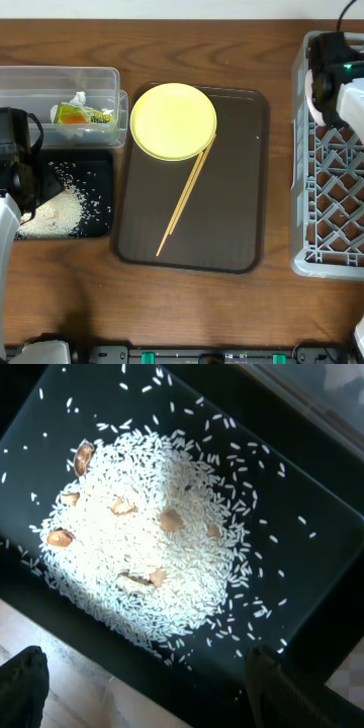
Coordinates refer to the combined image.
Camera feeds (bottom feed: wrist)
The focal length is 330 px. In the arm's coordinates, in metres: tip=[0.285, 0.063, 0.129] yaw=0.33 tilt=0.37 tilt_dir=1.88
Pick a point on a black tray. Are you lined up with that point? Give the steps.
Black tray: at (324, 567)
Going straight down, the gripper lands at: (141, 578)
Offset right in the image ≈ 0.129 m
Offset up in the image ≈ 0.009 m
Image right, in the arm's axes = (cos(yaw), sin(yaw)) = (cos(0.33), sin(0.33)) = (0.946, 0.324)
Image up, in the arm's axes = (-sin(yaw), cos(yaw)) = (-0.324, 0.946)
Move = offset right × image right + offset up × image up = 0.129 × (0.946, 0.324) + 0.009 × (-0.324, 0.946) = (0.119, 0.050) m
Goal = tip + move = (0.285, 0.063) + (0.119, 0.050) = (0.404, 0.113) m
Distance to move = √(0.119² + 0.050²) = 0.129 m
Lined up (within 0.02 m)? 0.129 ≥ 0.02, so no
